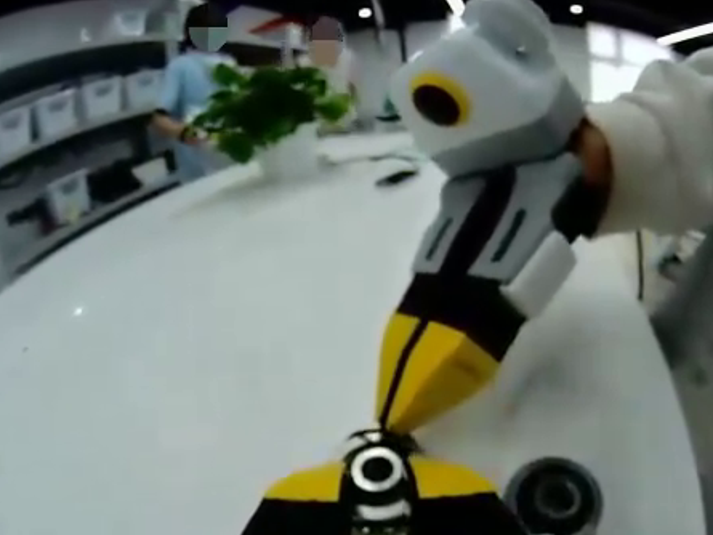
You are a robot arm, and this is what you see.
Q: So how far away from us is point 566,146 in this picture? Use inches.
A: The range from the camera to point 566,146 is 4.7 in.
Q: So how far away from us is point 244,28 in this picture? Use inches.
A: The range from the camera to point 244,28 is 117.8 in.
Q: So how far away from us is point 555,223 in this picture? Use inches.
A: The range from the camera to point 555,223 is 4.3 in.
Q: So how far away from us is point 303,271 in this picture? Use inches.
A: The range from the camera to point 303,271 is 12.7 in.
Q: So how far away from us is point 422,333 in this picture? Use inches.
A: The range from the camera to point 422,333 is 5.2 in.
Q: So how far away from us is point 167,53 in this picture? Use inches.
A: The range from the camera to point 167,53 is 70.0 in.
